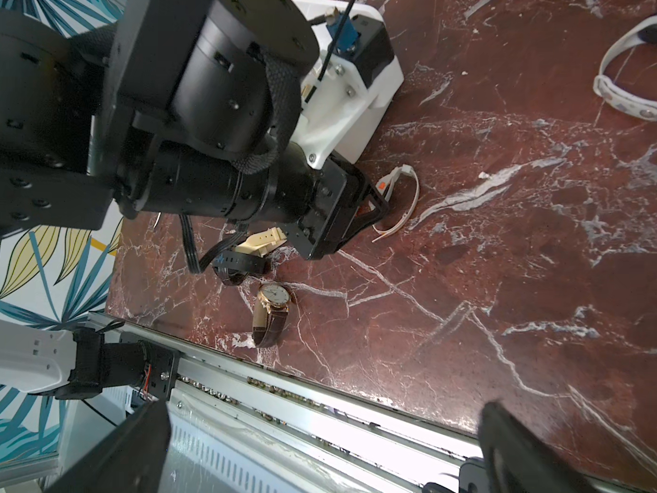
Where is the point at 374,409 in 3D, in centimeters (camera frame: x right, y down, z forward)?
(4.3, 14.1, 30.7)

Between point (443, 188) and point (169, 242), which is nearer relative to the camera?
point (443, 188)

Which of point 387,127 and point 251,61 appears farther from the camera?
point 387,127

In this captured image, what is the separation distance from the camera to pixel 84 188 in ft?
0.434

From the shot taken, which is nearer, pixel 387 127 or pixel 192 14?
pixel 192 14

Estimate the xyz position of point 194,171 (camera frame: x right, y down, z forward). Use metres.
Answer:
(-0.071, -0.037, 0.165)

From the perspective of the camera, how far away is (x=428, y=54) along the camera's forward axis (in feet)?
1.096

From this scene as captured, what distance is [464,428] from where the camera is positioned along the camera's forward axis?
262 millimetres

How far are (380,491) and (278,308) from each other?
0.184m

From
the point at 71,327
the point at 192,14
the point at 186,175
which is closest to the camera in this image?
the point at 192,14

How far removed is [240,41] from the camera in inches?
4.47

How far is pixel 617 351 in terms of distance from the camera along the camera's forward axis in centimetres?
21.9

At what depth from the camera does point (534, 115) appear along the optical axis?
10.56 inches

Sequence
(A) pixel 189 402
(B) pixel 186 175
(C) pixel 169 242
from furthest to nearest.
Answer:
1. (C) pixel 169 242
2. (A) pixel 189 402
3. (B) pixel 186 175

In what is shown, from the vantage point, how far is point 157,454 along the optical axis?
9.1 centimetres

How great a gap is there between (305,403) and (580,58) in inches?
15.23

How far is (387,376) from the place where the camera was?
1.000ft

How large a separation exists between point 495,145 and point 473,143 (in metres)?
0.018

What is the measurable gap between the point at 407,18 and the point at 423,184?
18.8 cm

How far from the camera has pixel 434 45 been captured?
332mm

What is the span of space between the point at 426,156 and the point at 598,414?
22.4 cm

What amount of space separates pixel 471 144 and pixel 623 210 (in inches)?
4.64

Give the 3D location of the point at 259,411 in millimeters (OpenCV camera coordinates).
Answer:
(-85, 188, 397)
